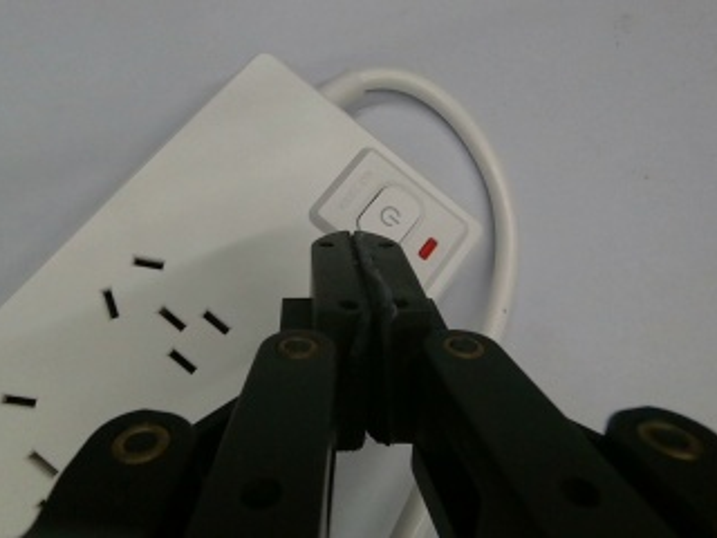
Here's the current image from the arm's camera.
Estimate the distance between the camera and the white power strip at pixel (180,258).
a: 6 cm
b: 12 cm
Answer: b: 12 cm
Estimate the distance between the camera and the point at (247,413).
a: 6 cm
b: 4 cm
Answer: a: 6 cm
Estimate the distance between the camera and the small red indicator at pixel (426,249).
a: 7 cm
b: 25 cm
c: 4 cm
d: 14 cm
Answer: d: 14 cm
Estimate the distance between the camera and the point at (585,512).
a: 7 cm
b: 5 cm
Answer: b: 5 cm
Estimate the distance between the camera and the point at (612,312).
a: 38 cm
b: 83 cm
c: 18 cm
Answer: c: 18 cm
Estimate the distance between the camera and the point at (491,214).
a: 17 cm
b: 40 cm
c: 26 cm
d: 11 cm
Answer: a: 17 cm
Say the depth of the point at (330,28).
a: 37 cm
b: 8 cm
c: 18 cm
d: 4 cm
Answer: c: 18 cm
